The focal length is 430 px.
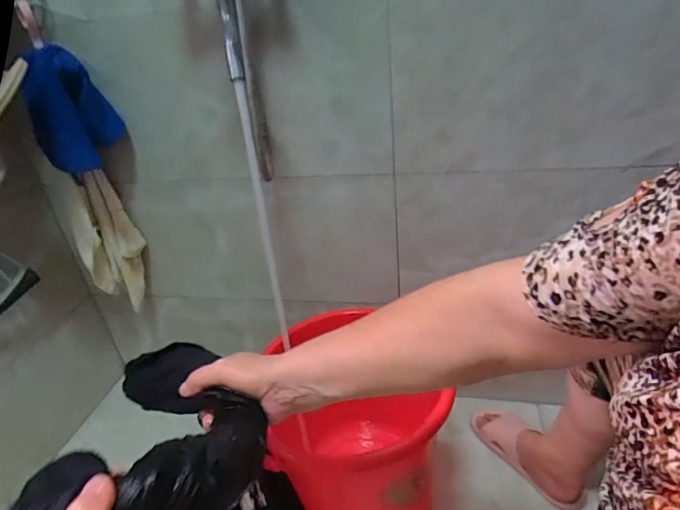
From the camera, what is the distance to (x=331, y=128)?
0.824 meters

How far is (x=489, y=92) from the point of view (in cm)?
70.3

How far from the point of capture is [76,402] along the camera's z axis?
1187 mm

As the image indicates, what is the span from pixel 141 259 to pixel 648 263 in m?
1.048

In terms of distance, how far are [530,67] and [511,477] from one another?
0.783 m

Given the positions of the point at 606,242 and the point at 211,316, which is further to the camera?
the point at 211,316

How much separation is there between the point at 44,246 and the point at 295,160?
2.255ft

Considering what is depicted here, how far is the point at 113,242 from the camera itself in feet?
3.263

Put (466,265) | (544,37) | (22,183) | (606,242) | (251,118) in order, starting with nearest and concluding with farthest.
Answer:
(606,242), (544,37), (251,118), (466,265), (22,183)

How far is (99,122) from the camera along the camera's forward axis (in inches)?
33.94

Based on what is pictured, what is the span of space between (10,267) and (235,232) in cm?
47.5

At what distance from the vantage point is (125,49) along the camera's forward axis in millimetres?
822

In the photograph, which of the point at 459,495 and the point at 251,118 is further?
the point at 459,495

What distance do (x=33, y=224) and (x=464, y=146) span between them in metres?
1.019

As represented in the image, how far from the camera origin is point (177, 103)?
85.1cm

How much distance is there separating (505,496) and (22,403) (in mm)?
1119

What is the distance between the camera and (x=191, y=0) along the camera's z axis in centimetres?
75.6

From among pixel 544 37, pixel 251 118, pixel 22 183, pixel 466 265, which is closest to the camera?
pixel 544 37

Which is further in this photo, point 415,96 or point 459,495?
point 459,495

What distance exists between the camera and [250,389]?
44.2 centimetres

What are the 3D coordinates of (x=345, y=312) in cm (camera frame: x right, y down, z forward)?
(1.2, 11.8, 87.9)

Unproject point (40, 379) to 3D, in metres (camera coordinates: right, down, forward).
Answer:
(-0.754, 0.313, 1.073)

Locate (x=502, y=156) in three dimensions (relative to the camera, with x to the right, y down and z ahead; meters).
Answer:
(0.292, -0.177, 0.767)
